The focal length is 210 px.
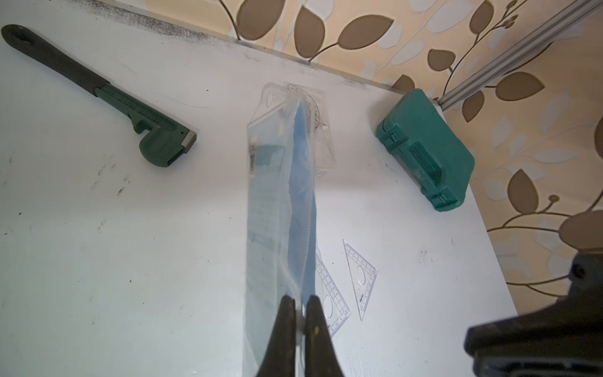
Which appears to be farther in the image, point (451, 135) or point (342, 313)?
point (451, 135)

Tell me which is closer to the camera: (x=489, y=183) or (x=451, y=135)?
(x=451, y=135)

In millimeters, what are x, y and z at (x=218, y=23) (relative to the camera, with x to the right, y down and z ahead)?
(-153, -286, 390)

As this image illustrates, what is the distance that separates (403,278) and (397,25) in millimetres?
490

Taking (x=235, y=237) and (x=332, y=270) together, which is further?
(x=332, y=270)

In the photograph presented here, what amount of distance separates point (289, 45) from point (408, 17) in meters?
0.26

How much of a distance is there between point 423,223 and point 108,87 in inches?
23.06

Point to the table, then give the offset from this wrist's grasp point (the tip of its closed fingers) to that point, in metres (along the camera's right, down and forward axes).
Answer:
[130, 260], offset (-0.189, 0.025, 0.136)

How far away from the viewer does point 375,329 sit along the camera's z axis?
33.5 centimetres

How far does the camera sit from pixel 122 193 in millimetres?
248

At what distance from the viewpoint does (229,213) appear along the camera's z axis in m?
0.29

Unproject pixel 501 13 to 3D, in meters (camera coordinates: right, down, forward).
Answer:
(0.446, -0.362, 0.465)

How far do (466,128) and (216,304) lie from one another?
2.714ft

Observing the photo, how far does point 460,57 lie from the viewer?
564mm

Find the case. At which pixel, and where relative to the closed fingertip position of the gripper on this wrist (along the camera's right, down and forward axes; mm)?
[424, 147], offset (274, -135, 368)

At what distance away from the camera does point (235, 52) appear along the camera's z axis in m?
0.39

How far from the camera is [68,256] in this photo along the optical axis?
0.21 metres

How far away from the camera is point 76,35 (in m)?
0.28

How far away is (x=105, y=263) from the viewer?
222 mm
